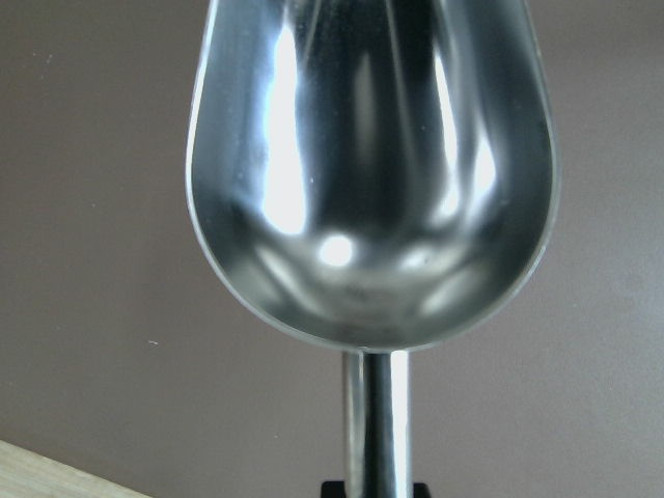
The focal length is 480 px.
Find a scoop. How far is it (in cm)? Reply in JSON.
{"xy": [371, 170], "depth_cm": 13.4}
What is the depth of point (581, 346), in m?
0.321
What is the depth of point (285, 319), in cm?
12.8
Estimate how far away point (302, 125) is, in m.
0.134
